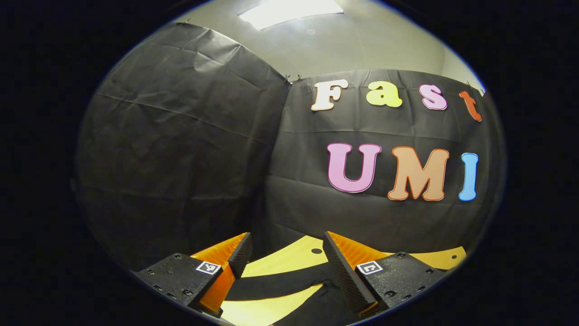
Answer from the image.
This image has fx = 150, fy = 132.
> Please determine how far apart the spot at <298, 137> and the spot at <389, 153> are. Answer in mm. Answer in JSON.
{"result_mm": 608}
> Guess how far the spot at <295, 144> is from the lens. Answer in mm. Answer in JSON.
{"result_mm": 993}
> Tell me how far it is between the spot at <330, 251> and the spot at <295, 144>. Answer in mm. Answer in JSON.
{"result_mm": 921}
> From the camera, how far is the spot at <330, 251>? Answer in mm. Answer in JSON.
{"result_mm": 107}
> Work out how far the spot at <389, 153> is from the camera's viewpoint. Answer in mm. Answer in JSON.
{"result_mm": 610}
